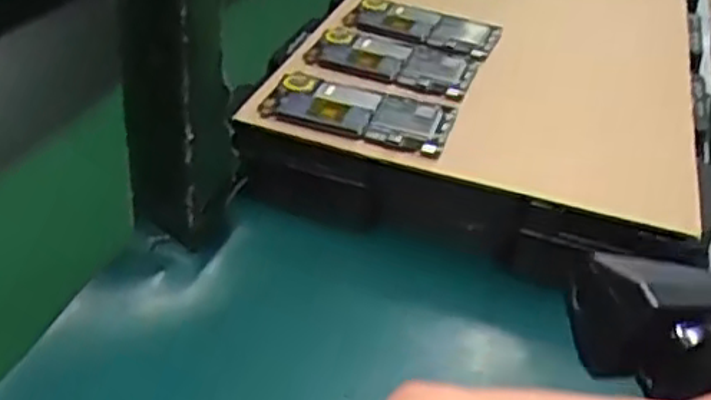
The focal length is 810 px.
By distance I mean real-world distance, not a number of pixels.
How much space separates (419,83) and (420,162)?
0.100 meters

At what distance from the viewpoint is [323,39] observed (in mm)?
622

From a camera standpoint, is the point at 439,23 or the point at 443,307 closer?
the point at 443,307

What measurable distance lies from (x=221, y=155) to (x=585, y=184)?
1.318 m

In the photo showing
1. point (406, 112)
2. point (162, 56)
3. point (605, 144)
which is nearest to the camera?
point (162, 56)

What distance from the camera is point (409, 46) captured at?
0.637 meters

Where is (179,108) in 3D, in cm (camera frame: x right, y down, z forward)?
(-9.3, -4.9, 43.0)

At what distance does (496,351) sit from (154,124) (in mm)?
247

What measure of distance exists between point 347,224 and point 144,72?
17.7 centimetres

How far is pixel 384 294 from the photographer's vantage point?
0.522 m

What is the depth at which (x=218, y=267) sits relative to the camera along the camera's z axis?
494mm

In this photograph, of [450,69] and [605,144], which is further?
[605,144]

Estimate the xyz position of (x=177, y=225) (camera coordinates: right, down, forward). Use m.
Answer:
(-0.105, 0.015, 0.478)

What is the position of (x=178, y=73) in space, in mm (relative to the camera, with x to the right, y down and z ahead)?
(-91, -65, 417)

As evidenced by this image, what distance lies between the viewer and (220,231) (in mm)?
492

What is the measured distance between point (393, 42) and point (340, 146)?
0.504 feet

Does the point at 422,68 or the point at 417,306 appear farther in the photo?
the point at 422,68

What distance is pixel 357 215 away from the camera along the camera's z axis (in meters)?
0.532

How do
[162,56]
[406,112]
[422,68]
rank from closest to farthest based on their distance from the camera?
[162,56]
[406,112]
[422,68]

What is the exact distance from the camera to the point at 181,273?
477mm

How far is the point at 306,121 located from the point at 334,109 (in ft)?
0.092

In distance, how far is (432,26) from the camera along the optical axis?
2.171 ft

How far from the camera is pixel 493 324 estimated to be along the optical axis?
507 millimetres
